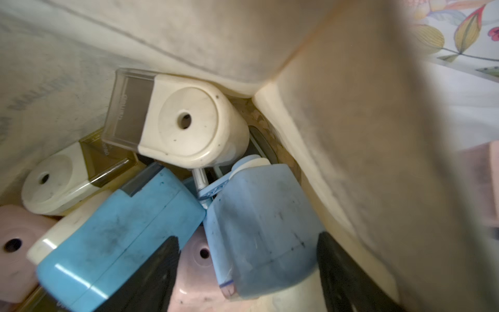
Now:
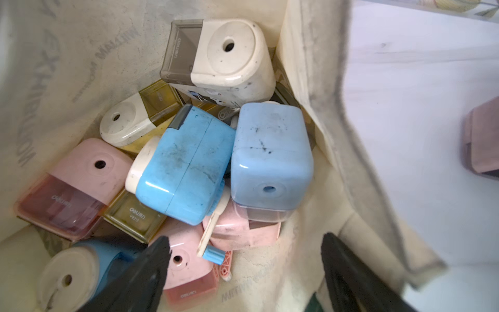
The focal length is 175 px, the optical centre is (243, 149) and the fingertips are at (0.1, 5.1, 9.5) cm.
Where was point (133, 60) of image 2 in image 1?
[71, 107]
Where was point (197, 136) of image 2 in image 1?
[152, 211]
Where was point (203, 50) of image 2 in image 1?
[154, 119]
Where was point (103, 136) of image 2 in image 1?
[25, 204]
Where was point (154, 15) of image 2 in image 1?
[95, 63]
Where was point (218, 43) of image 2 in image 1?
[171, 115]
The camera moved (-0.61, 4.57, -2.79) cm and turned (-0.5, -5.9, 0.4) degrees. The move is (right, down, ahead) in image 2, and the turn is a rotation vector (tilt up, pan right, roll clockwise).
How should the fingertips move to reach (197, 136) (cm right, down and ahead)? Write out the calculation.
In image 1: (152, 211)
Lens distortion: small
With the camera's turn undone = (152, 211) rotated by (0.5, 5.9, -0.4) degrees = (174, 207)
Disparity in y = 207 - 136 = 71 px
Pixels from centre = 207 - 149 = 58 px
Depth = (focal length * move down - pixels from centre * move ahead) / disparity = (175 * 4.57 - 58 * (-2.79)) / 71 = (799.75 - (-161.82)) / 71 = 961.57 / 71 = 13.5 cm
Right of the camera = (x - centre x) * depth / focal length = (197 - 243) * 13.5 / 175 = -3.5 cm
Down from the camera = (y - centre y) * depth / focal length = (136 - 149) * 13.5 / 175 = -1.0 cm
From the fingertips = (right, down, depth) - fingertips = (-3.5, -1.0, 13.5) - (0.1, 5.1, 9.5) = (-3.6, -6.1, 4.0) cm
If I closed now, would that point be between the fingertips? no
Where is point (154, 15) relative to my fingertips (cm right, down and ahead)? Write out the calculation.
In image 1: (95, 63)
Lens distortion: small, but non-square pixels can throw off triangulation
Depth by eye ≈ 13.3 cm
Right of the camera ≈ -6.8 cm
Down from the camera ≈ -9.5 cm
From the fingertips = (right, down, depth) - fingertips = (-6.8, -9.5, 13.3) - (0.1, 5.1, 9.5) = (-6.9, -14.6, 3.8) cm
If I closed now, would that point be between the fingertips? no
